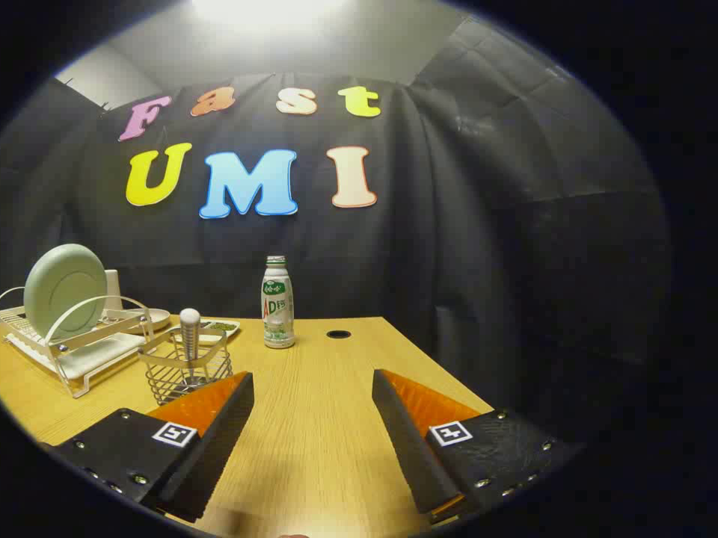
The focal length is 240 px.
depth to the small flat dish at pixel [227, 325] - 522 mm.
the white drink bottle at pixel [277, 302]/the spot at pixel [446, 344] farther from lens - The spot at pixel [446, 344].
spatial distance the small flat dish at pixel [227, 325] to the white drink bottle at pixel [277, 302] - 206 mm.
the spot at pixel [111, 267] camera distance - 592 mm.
